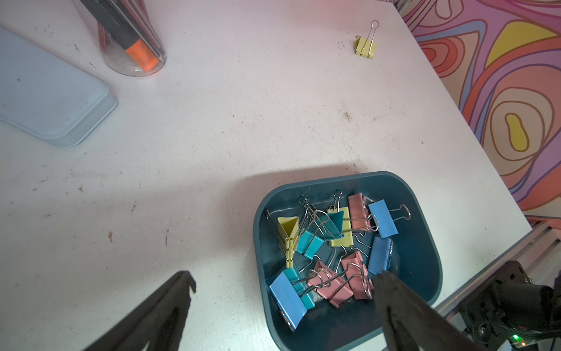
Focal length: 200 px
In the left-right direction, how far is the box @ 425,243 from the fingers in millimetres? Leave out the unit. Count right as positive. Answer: +205
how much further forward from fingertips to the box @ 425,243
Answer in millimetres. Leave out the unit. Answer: 144
